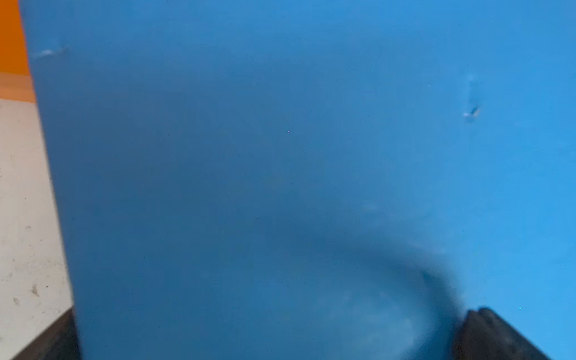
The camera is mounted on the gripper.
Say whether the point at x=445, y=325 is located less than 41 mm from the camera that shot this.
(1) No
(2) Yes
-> 1
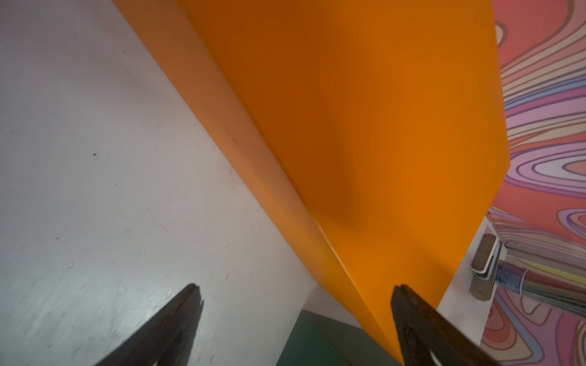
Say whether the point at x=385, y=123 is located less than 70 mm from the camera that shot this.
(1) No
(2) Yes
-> 1
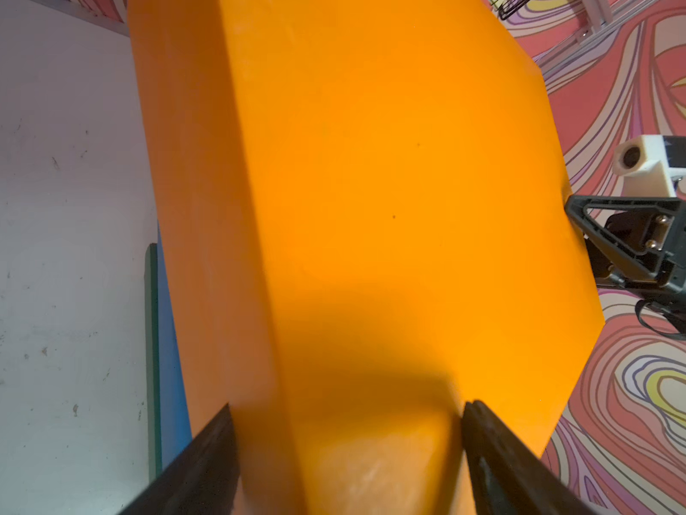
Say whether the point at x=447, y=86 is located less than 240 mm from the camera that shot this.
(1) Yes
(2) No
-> 1
